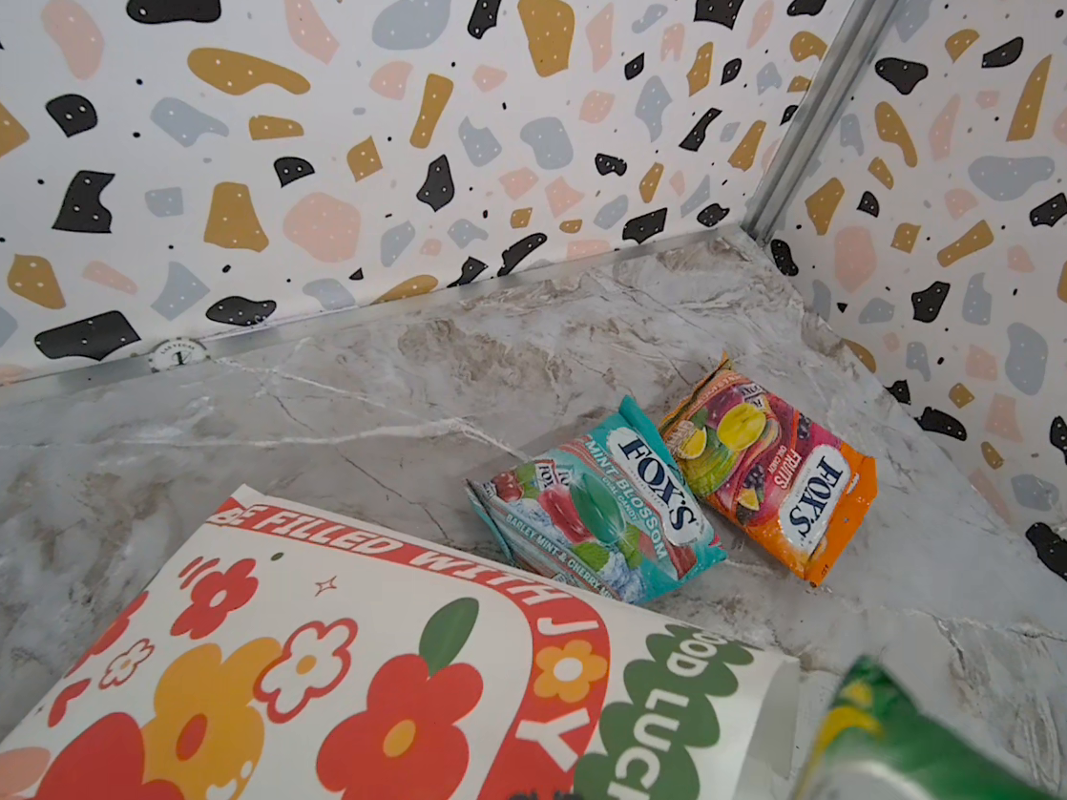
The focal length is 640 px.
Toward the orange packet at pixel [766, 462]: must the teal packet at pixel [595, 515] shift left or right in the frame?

right

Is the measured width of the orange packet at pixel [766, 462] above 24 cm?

No.

